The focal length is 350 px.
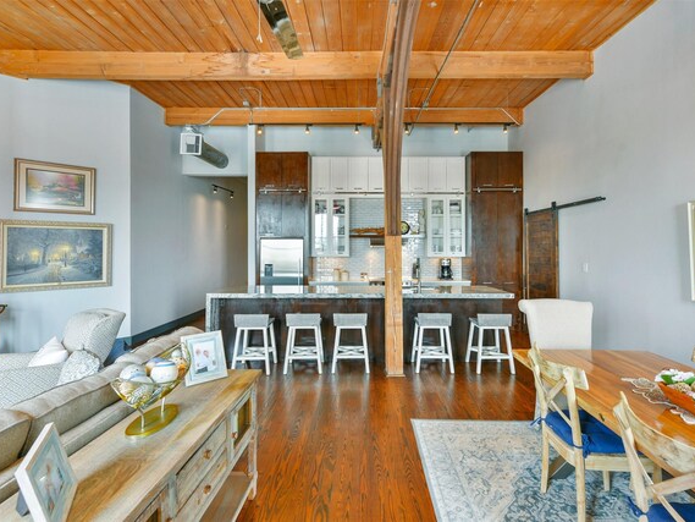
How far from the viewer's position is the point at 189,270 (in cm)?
699

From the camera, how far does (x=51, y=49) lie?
14.1 feet

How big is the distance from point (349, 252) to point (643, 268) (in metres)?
4.34

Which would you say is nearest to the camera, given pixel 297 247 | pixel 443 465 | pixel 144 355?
pixel 144 355

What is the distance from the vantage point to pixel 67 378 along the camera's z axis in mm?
1927

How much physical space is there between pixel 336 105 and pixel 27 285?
4902mm

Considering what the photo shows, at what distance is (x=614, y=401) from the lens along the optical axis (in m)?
1.60

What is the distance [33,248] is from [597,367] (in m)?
5.95

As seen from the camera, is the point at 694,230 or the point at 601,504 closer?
the point at 601,504

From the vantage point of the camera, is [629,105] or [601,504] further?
[629,105]

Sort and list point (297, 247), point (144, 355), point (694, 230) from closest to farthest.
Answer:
1. point (144, 355)
2. point (694, 230)
3. point (297, 247)

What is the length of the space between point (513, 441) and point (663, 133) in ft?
10.1

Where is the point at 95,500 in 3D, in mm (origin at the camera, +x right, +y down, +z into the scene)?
(-659, 629, 955)

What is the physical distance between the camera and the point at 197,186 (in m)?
7.22

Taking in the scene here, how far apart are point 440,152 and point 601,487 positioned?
229 inches

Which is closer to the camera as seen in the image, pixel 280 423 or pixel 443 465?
pixel 443 465

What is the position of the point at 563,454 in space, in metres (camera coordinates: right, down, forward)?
(1.13, 1.01, 1.80)

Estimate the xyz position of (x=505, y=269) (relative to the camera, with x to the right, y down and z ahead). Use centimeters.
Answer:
(272, 15, 598)

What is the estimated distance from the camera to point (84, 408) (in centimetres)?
137

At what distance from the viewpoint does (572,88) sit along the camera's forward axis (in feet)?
15.1

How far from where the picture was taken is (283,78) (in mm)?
4306

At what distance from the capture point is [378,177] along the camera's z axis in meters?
6.40

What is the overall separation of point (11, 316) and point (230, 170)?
3.76 m
